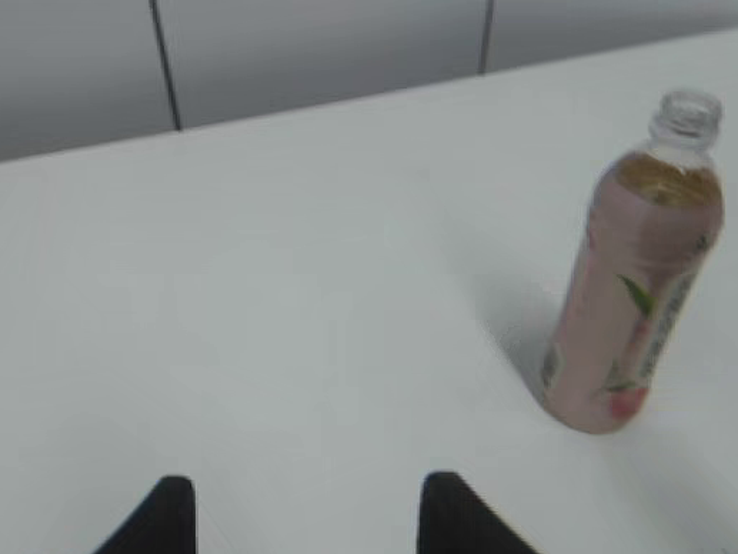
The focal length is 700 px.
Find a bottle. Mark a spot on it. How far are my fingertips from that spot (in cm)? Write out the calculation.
Where the fingertips would meet: pixel (308, 526), depth ≈ 12.0 cm
Bottle: pixel (655, 214), depth ≈ 33.2 cm
Forward = object depth - fingertip depth = 33.2 - 12.0 = 21.2 cm
Right of the fingertips ≈ 16.7 cm
Down from the fingertips ≈ -8.4 cm
Total distance = √(forward² + right² + down²) = √(21.2² + 16.7² + (-8.4)²) = 28.3 cm
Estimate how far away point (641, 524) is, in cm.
39.1
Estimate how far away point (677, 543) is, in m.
0.383
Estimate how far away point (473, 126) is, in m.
0.691
